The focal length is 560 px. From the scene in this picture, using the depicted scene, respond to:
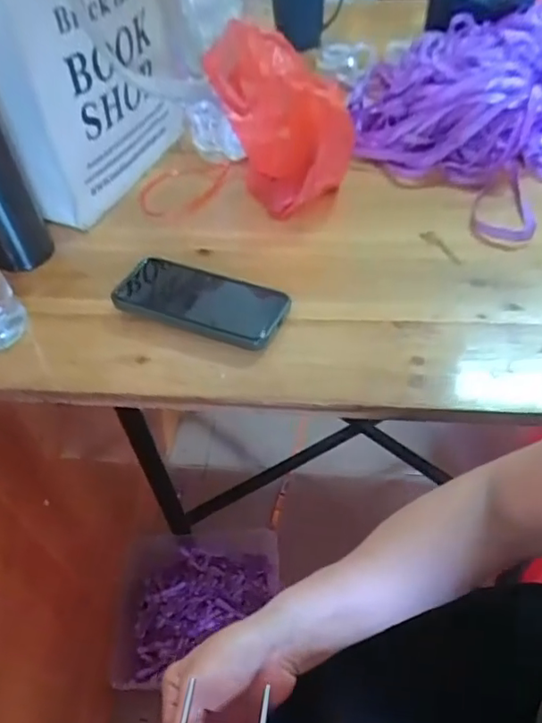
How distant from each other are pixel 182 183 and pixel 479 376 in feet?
1.497

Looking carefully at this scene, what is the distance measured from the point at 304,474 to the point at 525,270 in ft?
2.622

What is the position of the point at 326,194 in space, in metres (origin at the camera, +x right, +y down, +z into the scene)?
(0.065, -0.171, 0.731)

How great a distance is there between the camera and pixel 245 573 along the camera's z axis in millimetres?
1058

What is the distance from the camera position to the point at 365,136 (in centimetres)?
79.0

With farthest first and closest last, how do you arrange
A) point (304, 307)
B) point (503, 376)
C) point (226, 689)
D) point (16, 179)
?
point (16, 179), point (304, 307), point (503, 376), point (226, 689)

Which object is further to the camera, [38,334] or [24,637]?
[24,637]

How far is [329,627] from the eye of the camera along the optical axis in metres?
0.357

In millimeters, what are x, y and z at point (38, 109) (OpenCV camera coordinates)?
(-228, -226, 663)

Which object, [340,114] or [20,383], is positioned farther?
[340,114]

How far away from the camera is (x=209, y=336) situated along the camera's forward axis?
561 mm

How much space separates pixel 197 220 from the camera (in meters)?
0.716

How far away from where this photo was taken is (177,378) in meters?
0.535

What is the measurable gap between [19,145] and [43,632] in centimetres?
62.0

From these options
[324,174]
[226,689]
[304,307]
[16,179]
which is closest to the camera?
[226,689]

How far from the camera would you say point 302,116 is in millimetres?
695

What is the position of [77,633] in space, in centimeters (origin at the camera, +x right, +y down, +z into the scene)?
(-32.4, 45.1, 84.6)

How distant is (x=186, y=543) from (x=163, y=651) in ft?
0.827

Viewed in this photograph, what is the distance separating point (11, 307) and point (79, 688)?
1.972ft

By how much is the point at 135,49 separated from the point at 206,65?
0.308ft

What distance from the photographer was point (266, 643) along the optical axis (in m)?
0.339

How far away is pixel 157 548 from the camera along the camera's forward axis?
1122 mm

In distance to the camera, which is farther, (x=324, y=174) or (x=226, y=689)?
(x=324, y=174)
